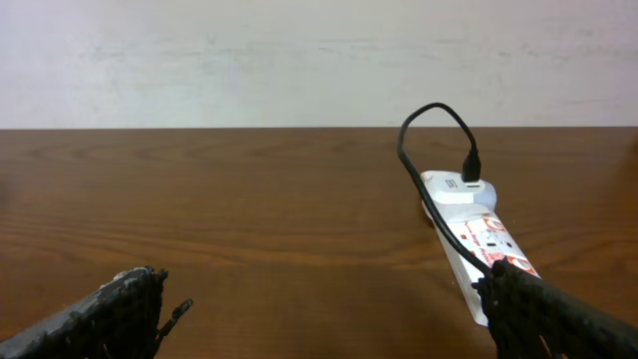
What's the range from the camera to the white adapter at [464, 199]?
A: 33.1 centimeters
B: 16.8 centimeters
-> A: 33.1 centimeters
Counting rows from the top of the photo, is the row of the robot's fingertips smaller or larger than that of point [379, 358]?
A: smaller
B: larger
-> A: smaller
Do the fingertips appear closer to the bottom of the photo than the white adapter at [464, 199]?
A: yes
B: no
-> A: yes
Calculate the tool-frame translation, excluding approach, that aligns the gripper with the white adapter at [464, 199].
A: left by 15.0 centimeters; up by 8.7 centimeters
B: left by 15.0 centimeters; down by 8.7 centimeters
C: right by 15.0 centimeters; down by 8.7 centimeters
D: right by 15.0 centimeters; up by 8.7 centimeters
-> C: right by 15.0 centimeters; down by 8.7 centimeters
